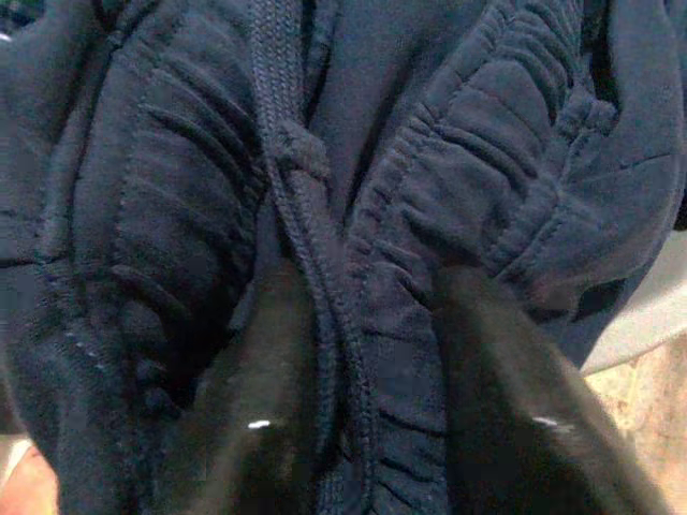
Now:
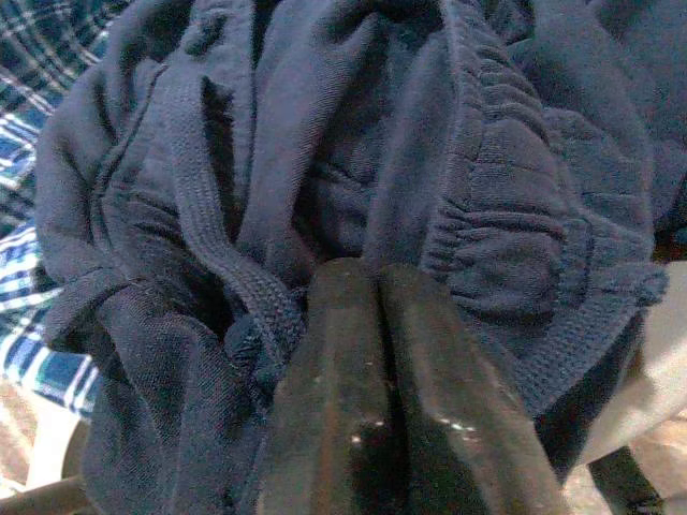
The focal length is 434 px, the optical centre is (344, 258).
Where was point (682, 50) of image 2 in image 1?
out of view
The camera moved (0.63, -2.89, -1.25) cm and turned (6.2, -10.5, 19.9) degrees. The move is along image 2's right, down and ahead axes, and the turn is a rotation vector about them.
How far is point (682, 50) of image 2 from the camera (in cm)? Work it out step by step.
Same point in image 1: out of view, so can't triangulate
Depth by eye ≈ 12.9 cm
